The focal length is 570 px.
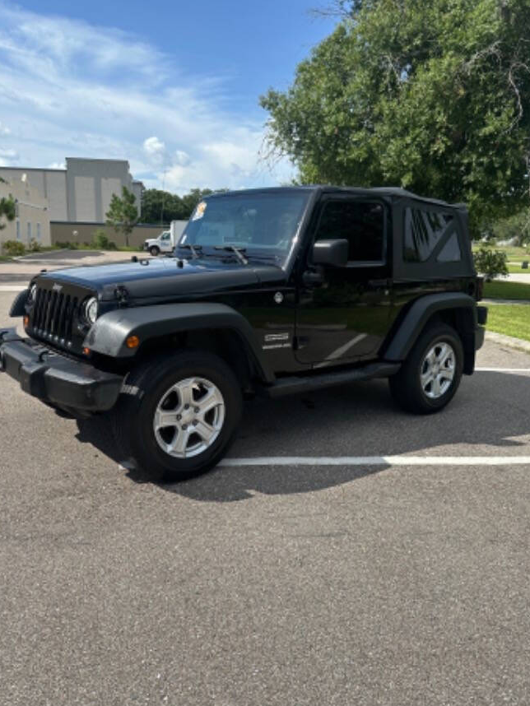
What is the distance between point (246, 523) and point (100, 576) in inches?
34.4

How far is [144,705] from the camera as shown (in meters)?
1.98

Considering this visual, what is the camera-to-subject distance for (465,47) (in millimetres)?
13388

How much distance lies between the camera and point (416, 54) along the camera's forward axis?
1491 centimetres

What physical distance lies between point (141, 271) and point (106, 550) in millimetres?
1918

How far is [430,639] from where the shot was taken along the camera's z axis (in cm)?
238

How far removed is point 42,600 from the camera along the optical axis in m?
2.53

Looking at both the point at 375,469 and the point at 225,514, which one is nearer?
the point at 225,514

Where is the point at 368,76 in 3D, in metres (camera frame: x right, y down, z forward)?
(2.64, -7.07, 14.85)

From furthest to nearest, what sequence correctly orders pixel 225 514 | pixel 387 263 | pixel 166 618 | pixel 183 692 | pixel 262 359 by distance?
pixel 387 263 → pixel 262 359 → pixel 225 514 → pixel 166 618 → pixel 183 692

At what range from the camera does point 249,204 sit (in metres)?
4.73

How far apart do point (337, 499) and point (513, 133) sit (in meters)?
12.5

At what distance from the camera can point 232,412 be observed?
389 centimetres

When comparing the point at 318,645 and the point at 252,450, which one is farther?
the point at 252,450

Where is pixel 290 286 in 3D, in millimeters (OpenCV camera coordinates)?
(188, -481, 4187)

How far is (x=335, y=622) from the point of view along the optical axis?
2466 mm

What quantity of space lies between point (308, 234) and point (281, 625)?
9.13 feet

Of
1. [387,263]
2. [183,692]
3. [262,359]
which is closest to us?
[183,692]

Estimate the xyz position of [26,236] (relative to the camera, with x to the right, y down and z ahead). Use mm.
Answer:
(-19362, -9456, 46438)

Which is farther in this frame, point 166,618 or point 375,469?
point 375,469

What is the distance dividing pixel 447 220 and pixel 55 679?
16.5 feet

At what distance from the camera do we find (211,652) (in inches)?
88.9

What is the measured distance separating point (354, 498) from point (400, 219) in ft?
8.45
